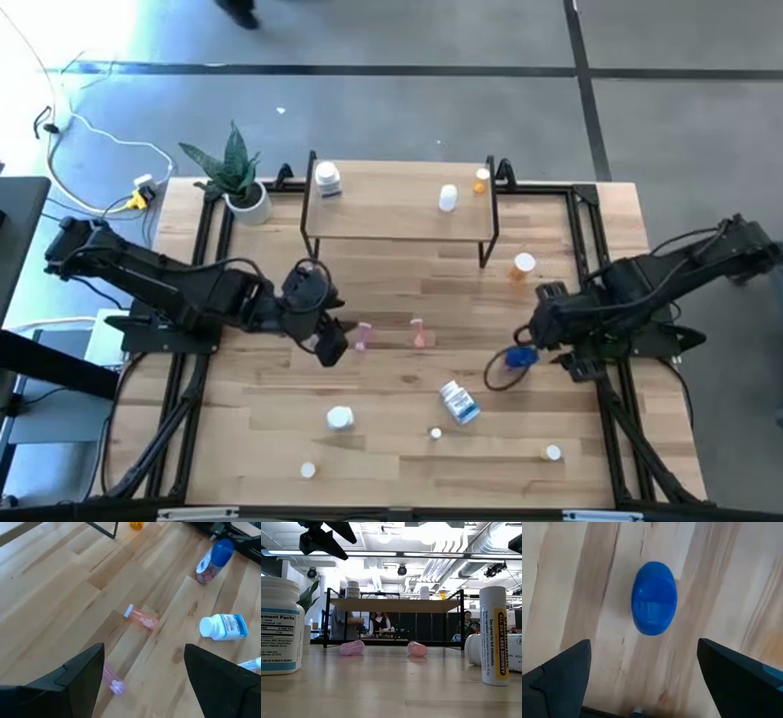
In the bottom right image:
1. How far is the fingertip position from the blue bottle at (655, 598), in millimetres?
75 mm
